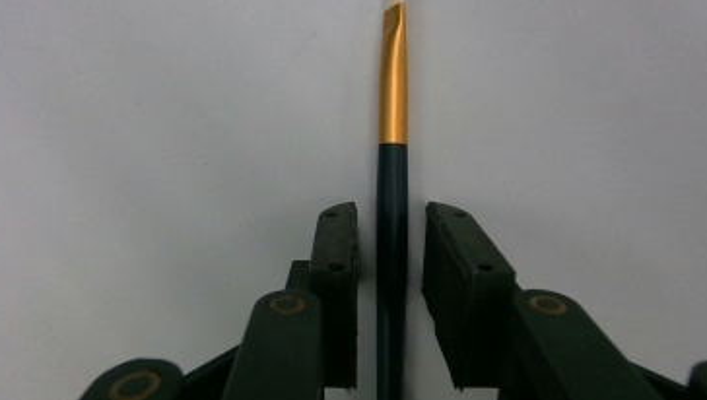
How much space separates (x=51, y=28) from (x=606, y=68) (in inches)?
5.83

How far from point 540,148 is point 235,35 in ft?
0.280

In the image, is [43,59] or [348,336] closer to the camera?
[348,336]

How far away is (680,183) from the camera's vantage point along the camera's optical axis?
10.7 centimetres

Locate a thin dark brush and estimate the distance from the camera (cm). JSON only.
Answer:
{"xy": [391, 187], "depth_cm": 10.2}

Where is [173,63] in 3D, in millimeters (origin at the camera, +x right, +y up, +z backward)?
(-48, 37, -114)

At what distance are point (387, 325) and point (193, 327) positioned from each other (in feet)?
0.168

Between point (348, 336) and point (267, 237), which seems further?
point (267, 237)

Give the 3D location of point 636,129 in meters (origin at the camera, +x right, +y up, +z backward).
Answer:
(0.073, 0.018, -0.108)

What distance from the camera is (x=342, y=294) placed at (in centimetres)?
6.9

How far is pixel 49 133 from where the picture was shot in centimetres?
11.4

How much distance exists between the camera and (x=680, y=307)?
106mm

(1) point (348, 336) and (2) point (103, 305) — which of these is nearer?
(1) point (348, 336)

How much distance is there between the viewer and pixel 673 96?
108 mm

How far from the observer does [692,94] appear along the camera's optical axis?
0.354 ft

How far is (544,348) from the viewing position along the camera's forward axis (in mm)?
56

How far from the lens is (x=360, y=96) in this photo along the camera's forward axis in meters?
0.111

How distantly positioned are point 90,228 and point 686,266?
15.6 centimetres
